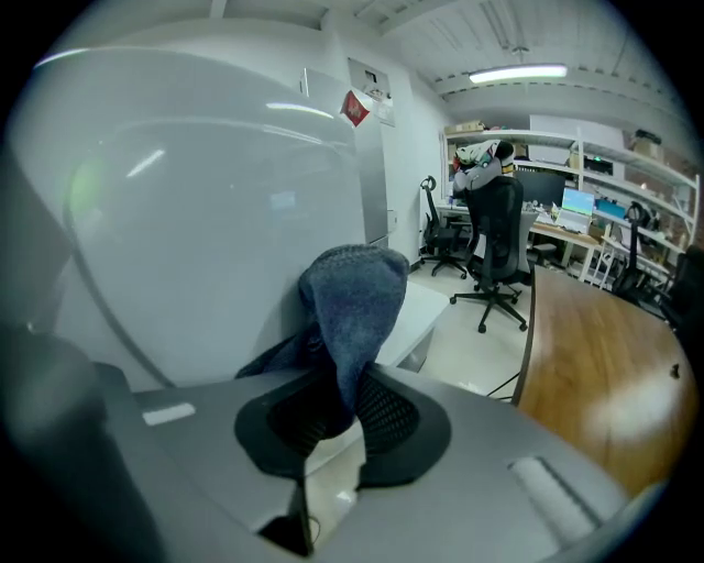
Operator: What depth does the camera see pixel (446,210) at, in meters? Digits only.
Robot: 1.982
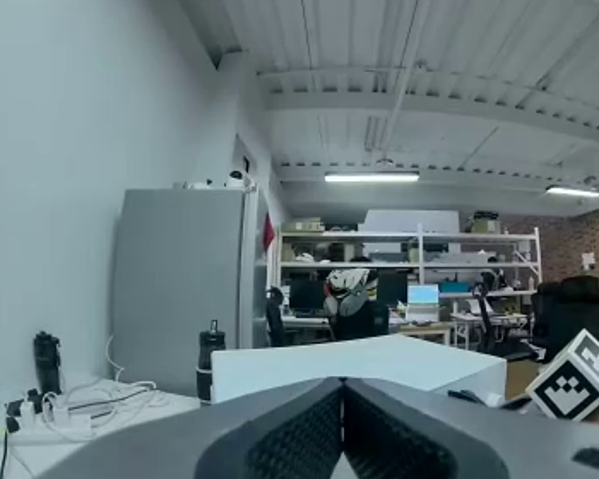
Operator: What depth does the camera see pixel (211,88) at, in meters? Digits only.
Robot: 1.762
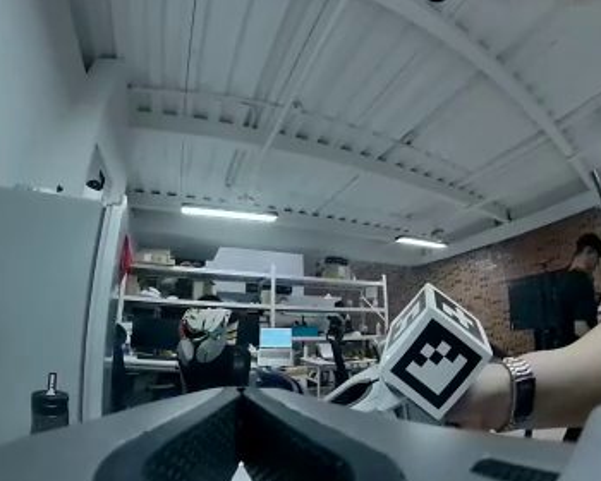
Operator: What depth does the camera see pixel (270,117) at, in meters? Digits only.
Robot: 2.232
